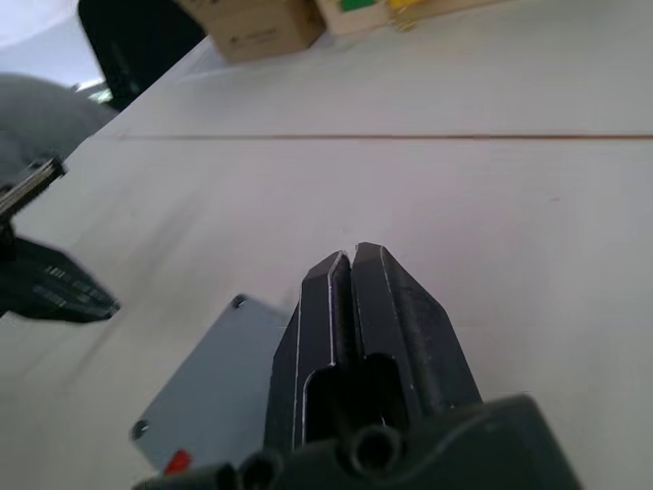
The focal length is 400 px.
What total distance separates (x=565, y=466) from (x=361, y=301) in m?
0.037

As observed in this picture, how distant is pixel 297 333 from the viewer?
0.233ft

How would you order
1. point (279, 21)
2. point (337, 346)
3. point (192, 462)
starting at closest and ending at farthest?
point (337, 346) < point (192, 462) < point (279, 21)

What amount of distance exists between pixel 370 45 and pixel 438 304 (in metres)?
0.395

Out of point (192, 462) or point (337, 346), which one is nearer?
point (337, 346)

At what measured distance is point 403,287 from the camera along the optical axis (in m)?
0.073

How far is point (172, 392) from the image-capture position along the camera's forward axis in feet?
0.467

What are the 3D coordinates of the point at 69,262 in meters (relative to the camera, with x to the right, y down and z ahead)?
(-0.107, 0.008, 0.165)

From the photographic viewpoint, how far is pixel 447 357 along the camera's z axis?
0.201 ft

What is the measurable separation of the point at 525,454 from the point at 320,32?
0.511m

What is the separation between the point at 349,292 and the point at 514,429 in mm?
38

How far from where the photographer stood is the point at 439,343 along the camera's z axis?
0.063m

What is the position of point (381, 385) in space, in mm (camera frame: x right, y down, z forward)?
(9, 22, 62)

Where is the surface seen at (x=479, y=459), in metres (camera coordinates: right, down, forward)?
(0.017, 0.024, 0.044)

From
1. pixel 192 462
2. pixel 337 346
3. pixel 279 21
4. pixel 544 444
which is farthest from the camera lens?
pixel 279 21

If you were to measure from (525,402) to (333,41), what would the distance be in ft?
1.547

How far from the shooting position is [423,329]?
0.210ft

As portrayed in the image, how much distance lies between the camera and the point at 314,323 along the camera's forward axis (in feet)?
0.232

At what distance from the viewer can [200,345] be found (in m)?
0.153

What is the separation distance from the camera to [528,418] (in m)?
0.047

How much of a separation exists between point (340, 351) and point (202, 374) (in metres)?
0.095

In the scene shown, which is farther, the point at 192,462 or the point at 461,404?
the point at 192,462
